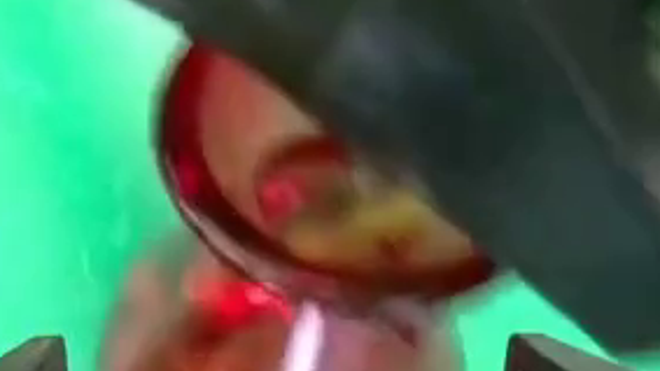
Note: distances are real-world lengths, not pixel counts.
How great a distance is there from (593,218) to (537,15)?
0.019 metres

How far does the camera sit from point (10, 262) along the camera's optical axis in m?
0.173

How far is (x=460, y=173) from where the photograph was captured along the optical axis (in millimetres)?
76

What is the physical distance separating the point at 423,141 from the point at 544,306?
0.129 metres

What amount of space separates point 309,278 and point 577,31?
0.053 meters

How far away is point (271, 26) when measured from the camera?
0.251ft

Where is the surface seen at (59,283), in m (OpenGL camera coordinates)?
(-0.065, -0.023, -0.173)

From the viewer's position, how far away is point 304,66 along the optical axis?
0.254 ft

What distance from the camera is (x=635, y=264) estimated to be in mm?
70

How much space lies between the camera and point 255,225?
0.348 ft

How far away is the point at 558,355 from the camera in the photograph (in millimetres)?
100

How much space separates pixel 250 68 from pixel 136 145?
0.122 metres

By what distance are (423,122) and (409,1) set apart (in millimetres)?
12

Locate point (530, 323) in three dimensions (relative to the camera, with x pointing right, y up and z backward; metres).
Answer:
(0.047, -0.034, -0.190)

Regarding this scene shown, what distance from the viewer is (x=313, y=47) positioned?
76mm

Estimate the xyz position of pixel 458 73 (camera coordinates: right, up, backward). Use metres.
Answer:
(0.011, 0.010, -0.069)

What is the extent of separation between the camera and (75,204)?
0.184 metres

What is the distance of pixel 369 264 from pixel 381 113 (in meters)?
0.034
